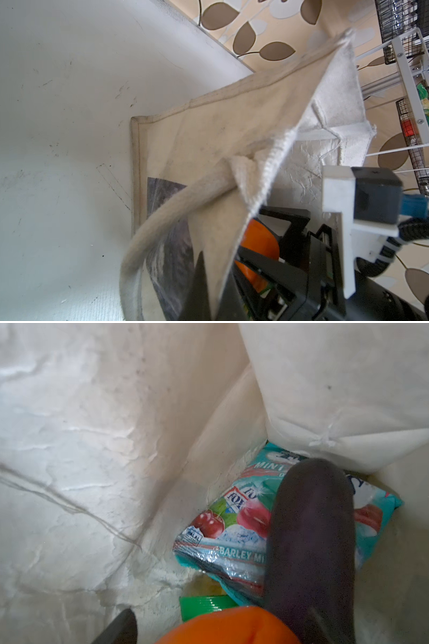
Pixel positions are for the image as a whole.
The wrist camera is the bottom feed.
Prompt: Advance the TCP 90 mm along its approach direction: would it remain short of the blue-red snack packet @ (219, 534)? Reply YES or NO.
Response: NO

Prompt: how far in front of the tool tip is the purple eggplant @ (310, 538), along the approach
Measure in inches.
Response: 1.2 in

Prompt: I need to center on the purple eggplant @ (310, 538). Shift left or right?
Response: right

